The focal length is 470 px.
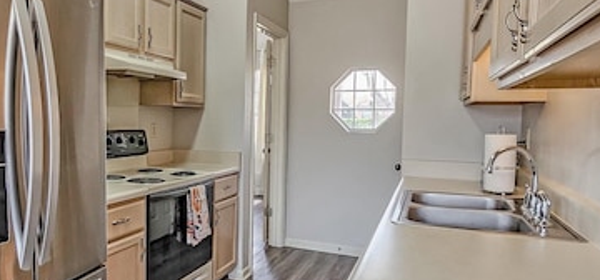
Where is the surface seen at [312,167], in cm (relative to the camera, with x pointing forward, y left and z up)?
(443, -9, -25)

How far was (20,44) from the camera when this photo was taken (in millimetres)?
1196

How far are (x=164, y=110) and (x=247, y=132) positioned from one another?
65 centimetres

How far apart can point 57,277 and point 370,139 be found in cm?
326

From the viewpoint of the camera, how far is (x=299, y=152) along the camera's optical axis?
4.45 metres

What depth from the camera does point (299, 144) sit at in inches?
175

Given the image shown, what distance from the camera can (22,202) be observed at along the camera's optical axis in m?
1.21

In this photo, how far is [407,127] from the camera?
10.7 ft

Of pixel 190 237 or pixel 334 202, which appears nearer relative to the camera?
pixel 190 237

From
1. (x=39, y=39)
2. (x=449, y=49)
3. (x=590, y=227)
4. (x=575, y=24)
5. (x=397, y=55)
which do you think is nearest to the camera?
(x=575, y=24)

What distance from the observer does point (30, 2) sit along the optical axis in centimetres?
127

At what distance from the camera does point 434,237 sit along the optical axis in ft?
5.13

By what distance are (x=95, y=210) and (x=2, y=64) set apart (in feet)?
2.04

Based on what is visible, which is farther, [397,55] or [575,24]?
[397,55]

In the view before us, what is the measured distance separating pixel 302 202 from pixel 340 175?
1.43 ft

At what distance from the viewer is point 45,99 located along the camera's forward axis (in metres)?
1.27

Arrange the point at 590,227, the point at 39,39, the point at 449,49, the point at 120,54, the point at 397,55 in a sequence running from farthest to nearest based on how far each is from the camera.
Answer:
1. the point at 397,55
2. the point at 449,49
3. the point at 120,54
4. the point at 590,227
5. the point at 39,39

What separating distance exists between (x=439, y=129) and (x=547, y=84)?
167 centimetres

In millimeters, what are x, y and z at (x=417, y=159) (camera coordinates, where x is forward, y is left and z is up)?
(3242, -731, -127)

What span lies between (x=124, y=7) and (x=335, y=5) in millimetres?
2219

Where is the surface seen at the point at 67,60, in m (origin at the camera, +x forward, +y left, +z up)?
(1.45, 0.76, 0.26)

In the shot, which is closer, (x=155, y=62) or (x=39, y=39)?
(x=39, y=39)

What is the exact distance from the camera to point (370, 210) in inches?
169
